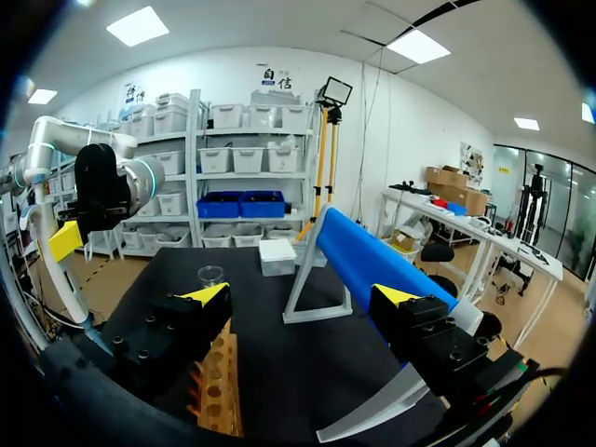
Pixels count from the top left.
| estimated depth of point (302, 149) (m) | 2.2 |
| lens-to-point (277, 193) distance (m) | 2.3 |
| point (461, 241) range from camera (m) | 2.6 |
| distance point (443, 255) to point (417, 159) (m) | 2.1 |
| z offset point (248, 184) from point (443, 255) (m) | 1.1 |
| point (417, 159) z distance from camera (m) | 2.7 |
